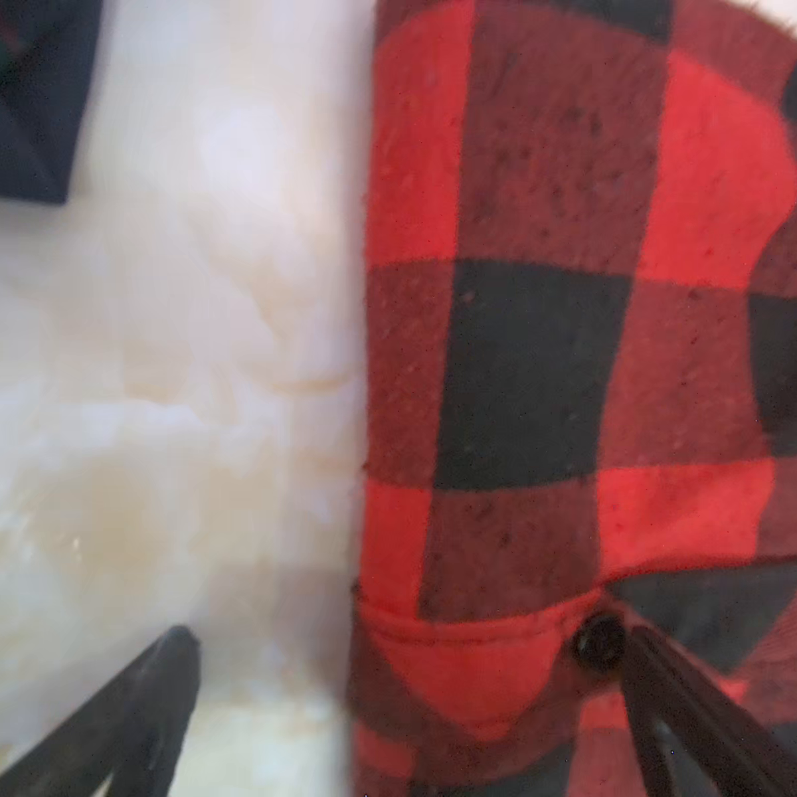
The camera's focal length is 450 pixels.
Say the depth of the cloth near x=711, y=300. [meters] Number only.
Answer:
0.101
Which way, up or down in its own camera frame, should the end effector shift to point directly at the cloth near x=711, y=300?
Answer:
up
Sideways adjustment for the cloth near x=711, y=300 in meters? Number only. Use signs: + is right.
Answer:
+0.070
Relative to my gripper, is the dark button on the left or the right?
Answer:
right
